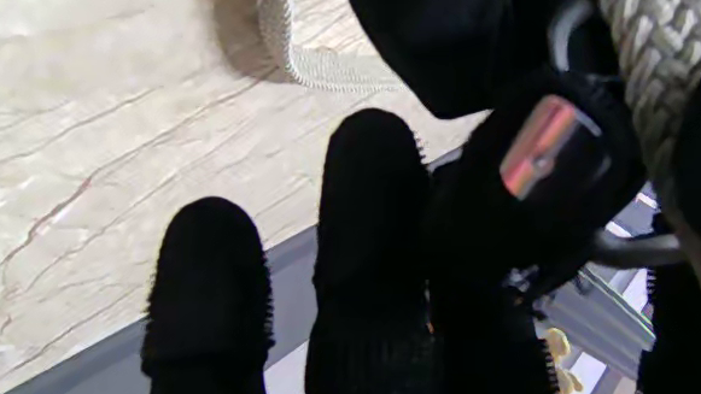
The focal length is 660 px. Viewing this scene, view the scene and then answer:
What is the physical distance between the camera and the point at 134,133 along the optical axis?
1.107 ft

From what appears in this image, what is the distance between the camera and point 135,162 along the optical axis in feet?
1.17

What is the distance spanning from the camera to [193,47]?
1.057ft

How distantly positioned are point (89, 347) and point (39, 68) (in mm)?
253

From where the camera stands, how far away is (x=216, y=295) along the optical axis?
10.6 cm

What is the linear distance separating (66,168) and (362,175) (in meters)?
0.25

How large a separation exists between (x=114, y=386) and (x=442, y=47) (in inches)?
16.52

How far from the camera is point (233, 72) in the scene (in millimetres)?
358

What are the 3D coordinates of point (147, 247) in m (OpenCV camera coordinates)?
(-0.118, 0.032, 0.430)

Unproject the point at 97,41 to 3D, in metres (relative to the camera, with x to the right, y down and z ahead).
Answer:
(-0.093, -0.058, 0.279)

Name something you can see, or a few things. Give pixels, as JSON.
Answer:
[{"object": "metal buckle", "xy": [549, 146]}]

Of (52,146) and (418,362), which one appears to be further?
(52,146)

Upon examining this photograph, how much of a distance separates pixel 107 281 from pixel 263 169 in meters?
0.12

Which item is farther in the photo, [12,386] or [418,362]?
[12,386]

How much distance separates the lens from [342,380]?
9.5 cm

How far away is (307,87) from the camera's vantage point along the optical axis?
42.3 cm

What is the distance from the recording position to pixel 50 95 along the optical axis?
0.28 metres

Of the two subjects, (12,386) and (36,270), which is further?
(12,386)
